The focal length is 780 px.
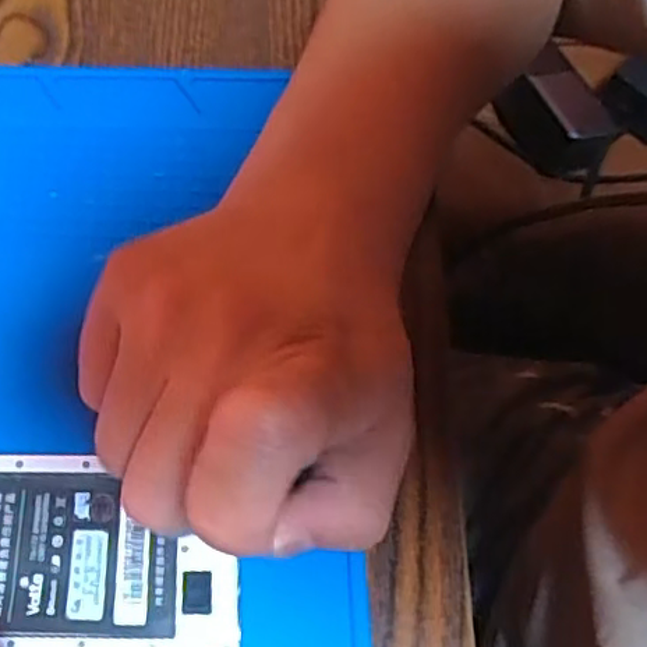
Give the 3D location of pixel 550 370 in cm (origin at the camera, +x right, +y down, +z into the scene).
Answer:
(15.8, 3.5, 59.3)

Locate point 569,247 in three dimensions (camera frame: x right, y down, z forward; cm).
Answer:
(18.0, -5.6, 62.9)

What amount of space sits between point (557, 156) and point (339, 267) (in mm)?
578

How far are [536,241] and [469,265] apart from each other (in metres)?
0.052

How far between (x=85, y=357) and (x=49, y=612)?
92 millimetres

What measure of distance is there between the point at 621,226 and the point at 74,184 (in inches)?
16.58

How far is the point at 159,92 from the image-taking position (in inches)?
14.32

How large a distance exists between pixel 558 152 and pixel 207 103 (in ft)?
1.546

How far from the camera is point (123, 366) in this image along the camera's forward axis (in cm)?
20.6

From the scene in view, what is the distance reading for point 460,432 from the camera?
54.2 centimetres

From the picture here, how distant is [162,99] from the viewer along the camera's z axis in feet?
1.187

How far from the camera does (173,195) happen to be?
1.115 ft

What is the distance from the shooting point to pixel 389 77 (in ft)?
0.974

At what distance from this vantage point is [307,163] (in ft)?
0.867

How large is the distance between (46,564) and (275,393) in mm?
143

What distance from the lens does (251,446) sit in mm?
157

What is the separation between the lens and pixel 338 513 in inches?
8.35

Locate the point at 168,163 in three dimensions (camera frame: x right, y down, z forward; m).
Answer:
(-0.071, -0.071, 0.346)
